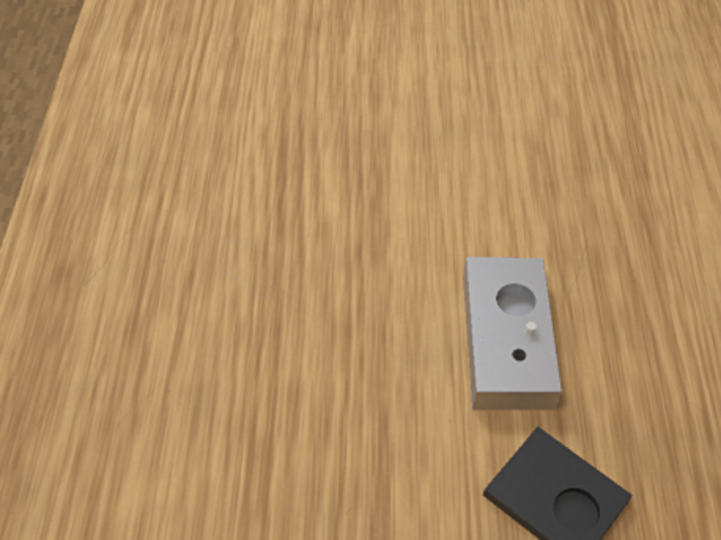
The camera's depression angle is 53°.
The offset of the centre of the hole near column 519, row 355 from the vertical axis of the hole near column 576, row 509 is 11.3 centimetres.
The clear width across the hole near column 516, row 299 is 3.0 centimetres.
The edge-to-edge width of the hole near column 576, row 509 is 3.1 centimetres.
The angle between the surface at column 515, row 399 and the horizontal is 89°.
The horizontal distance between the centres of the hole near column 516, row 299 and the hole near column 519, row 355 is 4.8 centimetres.
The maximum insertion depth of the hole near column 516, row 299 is 1.4 centimetres.
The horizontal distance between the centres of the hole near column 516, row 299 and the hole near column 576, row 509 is 16.0 centimetres.
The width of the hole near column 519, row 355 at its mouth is 1.0 centimetres.
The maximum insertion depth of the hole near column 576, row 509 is 0.7 centimetres.
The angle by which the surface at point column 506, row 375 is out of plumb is 90°.
